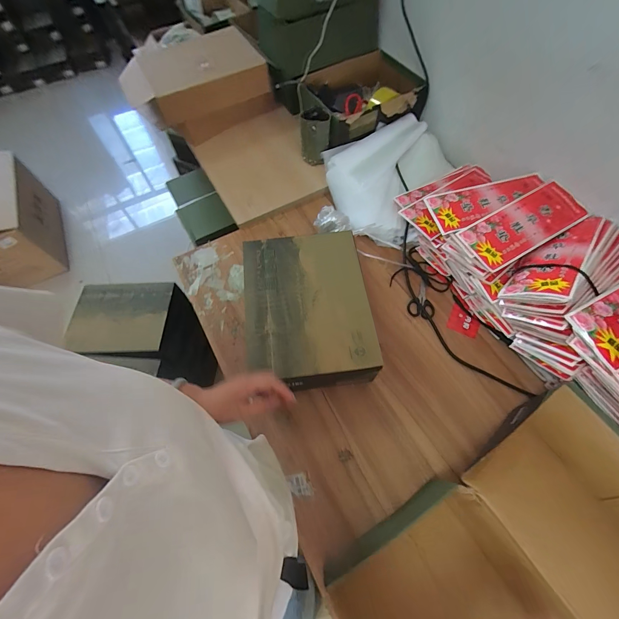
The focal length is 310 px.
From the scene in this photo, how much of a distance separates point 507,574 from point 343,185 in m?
0.921

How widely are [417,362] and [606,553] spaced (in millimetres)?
417

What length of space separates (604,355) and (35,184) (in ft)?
8.490

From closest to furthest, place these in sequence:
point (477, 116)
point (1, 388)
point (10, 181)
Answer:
point (1, 388) → point (477, 116) → point (10, 181)

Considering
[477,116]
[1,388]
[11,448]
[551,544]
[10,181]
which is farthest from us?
[10,181]

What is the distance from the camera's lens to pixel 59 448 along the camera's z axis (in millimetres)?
187

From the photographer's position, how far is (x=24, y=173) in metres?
1.777

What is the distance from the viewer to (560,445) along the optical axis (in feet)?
1.906

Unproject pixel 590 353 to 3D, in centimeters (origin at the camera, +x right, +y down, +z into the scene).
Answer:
(49.9, 7.8, 54.9)

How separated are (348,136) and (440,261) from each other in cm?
48.0

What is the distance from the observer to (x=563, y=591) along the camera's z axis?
436mm

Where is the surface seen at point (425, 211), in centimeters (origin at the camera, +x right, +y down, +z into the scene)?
(31.3, -26.3, 83.3)

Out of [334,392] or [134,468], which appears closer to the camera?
[134,468]

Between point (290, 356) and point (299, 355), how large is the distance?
0.016m

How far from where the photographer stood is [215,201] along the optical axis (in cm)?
110.6

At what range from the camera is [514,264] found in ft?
2.318

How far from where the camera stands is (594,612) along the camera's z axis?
1.422 feet

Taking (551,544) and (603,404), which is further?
(603,404)

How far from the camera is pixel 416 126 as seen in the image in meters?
0.973

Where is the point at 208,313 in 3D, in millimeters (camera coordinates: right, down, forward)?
(-251, 9, 772)

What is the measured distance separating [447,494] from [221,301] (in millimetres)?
615

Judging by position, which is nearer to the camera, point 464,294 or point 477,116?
point 464,294

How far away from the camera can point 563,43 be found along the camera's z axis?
714 mm
